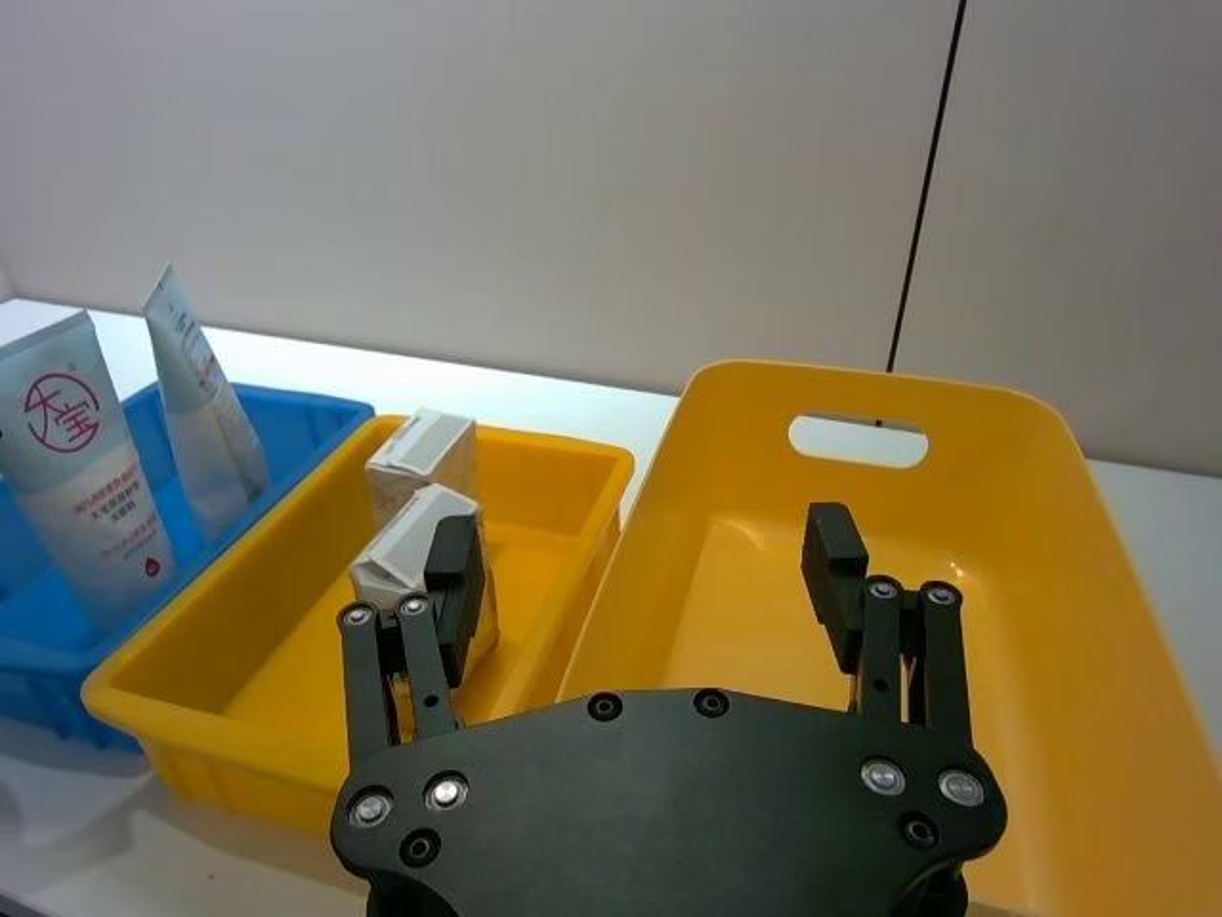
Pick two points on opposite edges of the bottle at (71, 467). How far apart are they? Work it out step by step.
Physical span ≈ 14.5 cm
Edges: (25, 337), (121, 607)
Span in pixels = √((121 - 25)² + (607 - 337)²) = 287 px
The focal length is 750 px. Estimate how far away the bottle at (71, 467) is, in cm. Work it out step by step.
Distance = focal length · physical span / span in pixels = 750 · 14.5 / 287 = 37.9 cm
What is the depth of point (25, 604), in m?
0.436
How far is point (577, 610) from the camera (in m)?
0.374
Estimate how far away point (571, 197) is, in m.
0.592
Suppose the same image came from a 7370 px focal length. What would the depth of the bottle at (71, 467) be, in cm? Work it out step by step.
Distance = focal length · physical span / span in pixels = 7370 · 14.5 / 287 = 372.4 cm
